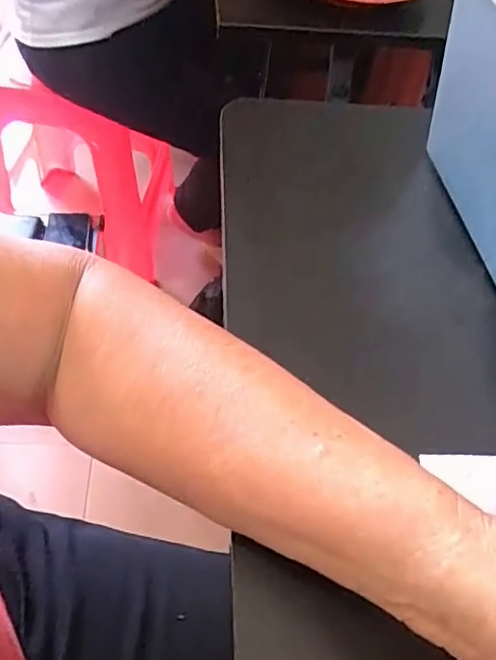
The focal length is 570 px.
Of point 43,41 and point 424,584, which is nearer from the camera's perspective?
point 424,584

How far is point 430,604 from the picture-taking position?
0.193m

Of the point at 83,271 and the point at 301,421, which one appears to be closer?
the point at 301,421

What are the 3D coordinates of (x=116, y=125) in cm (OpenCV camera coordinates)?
(-22.5, -35.1, 96.5)

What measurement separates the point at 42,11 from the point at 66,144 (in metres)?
0.624

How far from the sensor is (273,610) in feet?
0.983

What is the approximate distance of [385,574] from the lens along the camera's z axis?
0.660 ft

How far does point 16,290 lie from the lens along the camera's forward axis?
0.249 meters

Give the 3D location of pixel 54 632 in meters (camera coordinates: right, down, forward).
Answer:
(-0.118, 0.184, 0.355)

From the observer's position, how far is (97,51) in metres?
0.877

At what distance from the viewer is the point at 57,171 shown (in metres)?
1.506

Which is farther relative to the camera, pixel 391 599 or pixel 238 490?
pixel 238 490

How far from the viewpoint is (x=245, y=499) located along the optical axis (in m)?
0.229

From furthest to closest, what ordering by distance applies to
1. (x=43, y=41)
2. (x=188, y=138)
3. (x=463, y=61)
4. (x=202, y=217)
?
(x=202, y=217), (x=188, y=138), (x=43, y=41), (x=463, y=61)

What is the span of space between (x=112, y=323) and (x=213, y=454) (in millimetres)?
78

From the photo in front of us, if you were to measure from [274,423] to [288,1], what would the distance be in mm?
559

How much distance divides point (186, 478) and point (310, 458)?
0.187ft

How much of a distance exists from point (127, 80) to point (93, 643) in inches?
32.72

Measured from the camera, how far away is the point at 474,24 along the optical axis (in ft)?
1.251

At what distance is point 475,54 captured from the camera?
0.394m

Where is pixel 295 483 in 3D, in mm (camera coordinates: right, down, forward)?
(18, 57, 216)

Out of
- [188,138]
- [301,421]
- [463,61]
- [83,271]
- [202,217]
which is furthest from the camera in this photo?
[202,217]

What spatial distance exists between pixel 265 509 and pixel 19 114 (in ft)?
3.160
